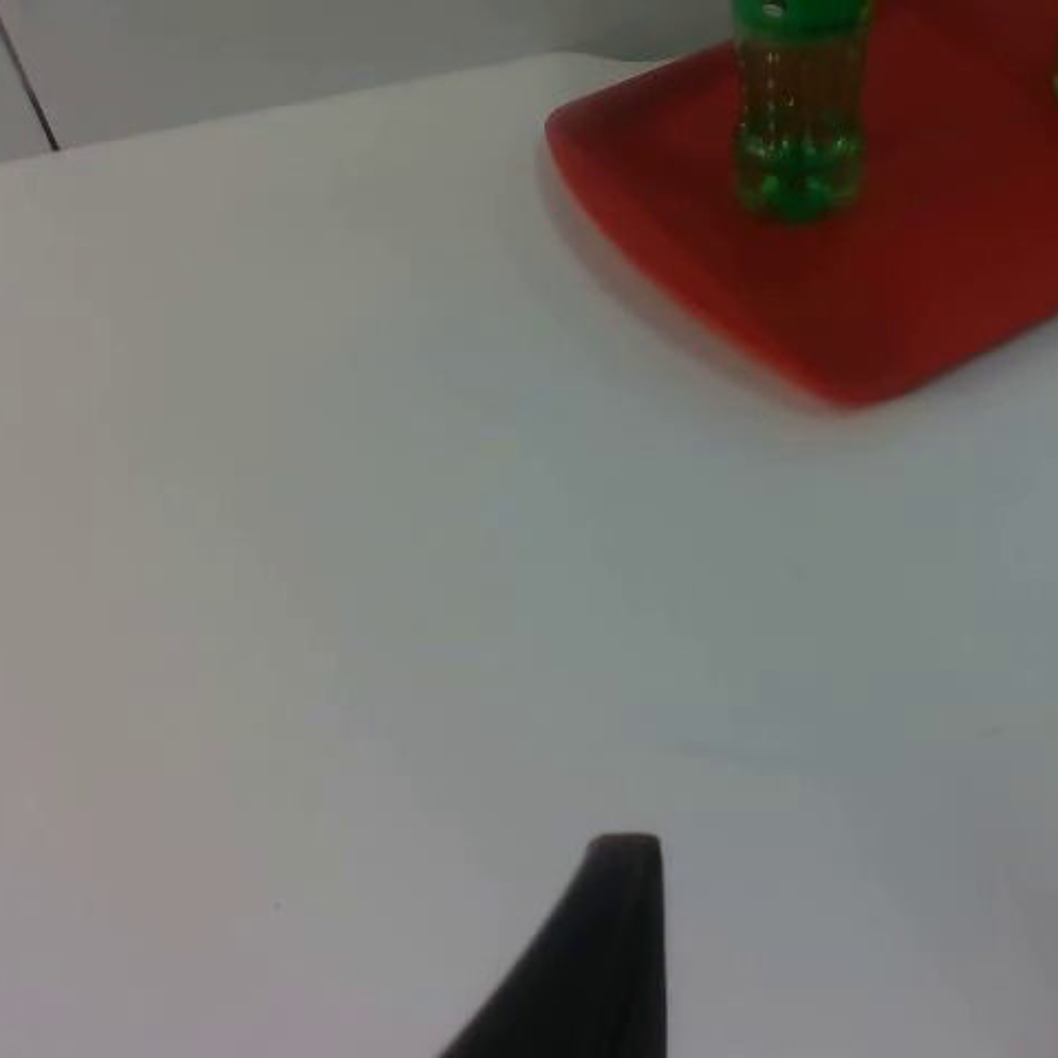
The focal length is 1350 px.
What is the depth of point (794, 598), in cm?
50.1
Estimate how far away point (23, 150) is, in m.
0.684
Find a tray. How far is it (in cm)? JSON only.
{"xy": [1008, 203], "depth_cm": 64.5}
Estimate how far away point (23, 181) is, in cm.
67.7
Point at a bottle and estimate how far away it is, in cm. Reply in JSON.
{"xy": [796, 45], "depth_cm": 56.5}
